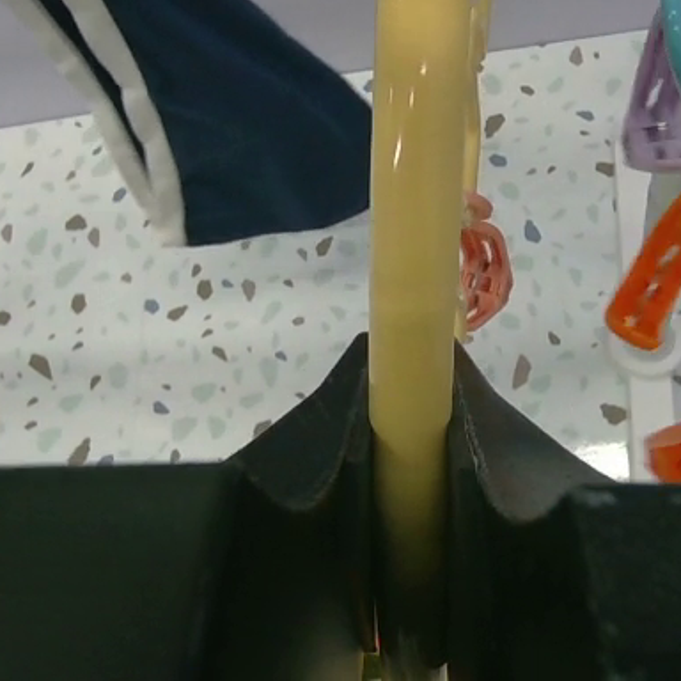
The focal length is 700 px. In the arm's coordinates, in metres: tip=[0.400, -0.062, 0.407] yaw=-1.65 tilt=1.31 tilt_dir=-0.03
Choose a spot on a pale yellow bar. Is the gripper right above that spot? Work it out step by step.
Pale yellow bar: at (414, 185)
Spot straight below the gripper: (505, 517)
Error right in the picture ~ 0.012 m (measured parallel to the ground, though from here the point appears left of the landing spot)
Error up in the picture ~ 0.002 m
Picture right, in the arm's axes = (cos(yaw), sin(yaw)) = (cos(-1.65), sin(-1.65)) = (-0.079, -0.997)
Picture up, in the arm's axes = (-sin(yaw), cos(yaw)) = (0.997, -0.079)
Move = error right * picture right + error up * picture up = 0.012 * (-0.079, -0.997) + 0.002 * (0.997, -0.079) = (0.001, -0.012) m
Target = tip + move = (0.400, -0.062) + (0.001, -0.012) = (0.401, -0.074) m
Distance to move = sqrt(0.001**2 + (-0.012)**2) = 0.012 m
Lined up (within 0.02 m)? 0.012 < 0.02, so yes
